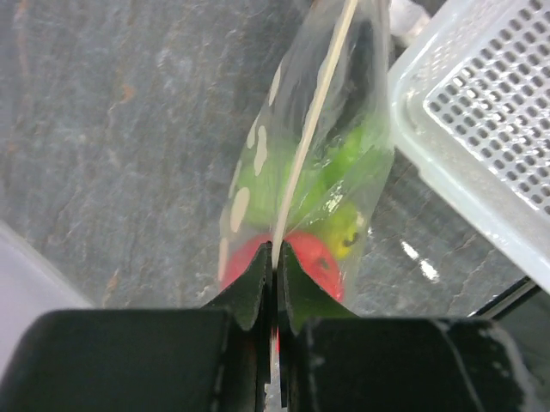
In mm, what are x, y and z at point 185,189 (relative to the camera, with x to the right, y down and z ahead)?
(-108, -21, 383)

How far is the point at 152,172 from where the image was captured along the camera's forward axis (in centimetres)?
38.6

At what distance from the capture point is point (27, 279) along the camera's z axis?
49.8 centimetres

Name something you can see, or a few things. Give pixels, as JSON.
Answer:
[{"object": "zipper", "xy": [314, 112]}, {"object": "bag", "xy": [256, 164]}]

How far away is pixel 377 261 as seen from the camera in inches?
14.16

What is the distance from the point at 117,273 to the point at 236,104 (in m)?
0.269

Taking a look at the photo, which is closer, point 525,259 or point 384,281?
point 525,259

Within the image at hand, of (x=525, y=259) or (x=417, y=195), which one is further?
(x=417, y=195)

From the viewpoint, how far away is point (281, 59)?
1.068 ft

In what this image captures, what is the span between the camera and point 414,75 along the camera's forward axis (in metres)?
0.216

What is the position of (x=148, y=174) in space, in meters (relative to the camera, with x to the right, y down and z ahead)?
(-0.152, -0.038, 0.388)

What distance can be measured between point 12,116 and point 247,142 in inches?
11.80

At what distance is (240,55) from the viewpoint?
334 mm

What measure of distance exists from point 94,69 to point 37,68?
0.244ft

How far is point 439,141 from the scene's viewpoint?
0.965 ft

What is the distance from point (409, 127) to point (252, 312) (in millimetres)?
191

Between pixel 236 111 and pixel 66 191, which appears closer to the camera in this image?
pixel 236 111

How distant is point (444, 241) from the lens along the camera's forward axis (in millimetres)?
340
